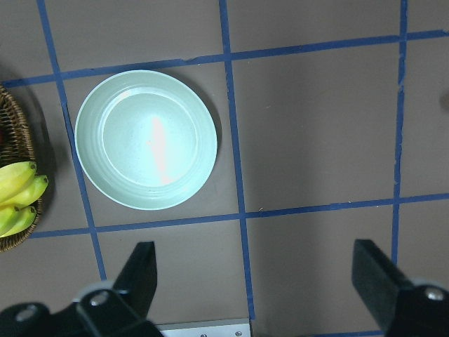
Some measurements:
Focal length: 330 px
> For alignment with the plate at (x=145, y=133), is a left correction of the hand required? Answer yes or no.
yes
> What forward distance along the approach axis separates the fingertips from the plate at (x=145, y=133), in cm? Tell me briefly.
Something like 32.0 centimetres.
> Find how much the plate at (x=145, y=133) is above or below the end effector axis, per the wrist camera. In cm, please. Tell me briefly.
2.1 centimetres up in the wrist view.
